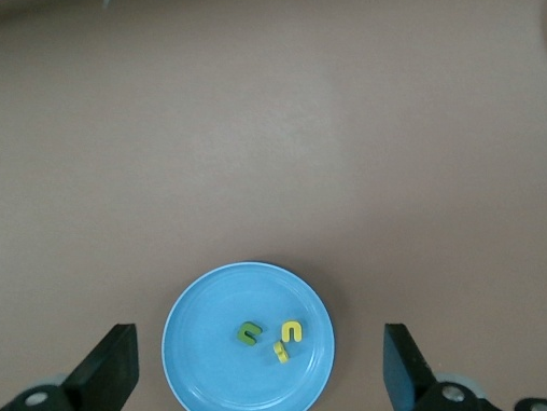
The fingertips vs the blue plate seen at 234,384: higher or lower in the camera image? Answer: higher
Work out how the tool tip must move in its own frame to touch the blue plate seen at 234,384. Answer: 5.5cm left, then 21.4cm down, then 30.9cm forward
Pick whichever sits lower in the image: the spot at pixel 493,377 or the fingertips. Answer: the spot at pixel 493,377
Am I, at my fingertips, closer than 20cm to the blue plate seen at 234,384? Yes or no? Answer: no
